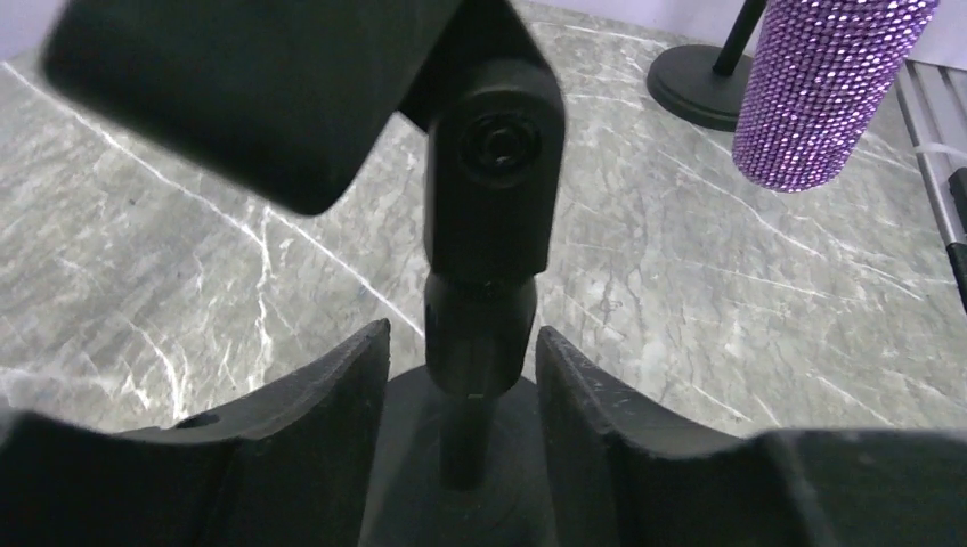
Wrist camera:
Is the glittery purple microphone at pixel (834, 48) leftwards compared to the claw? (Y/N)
N
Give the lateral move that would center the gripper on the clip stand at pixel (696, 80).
7.2in to the right
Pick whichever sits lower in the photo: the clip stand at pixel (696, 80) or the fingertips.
the fingertips
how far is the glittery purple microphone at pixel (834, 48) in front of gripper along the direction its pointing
1.8in
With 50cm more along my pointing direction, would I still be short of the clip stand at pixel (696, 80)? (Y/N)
N
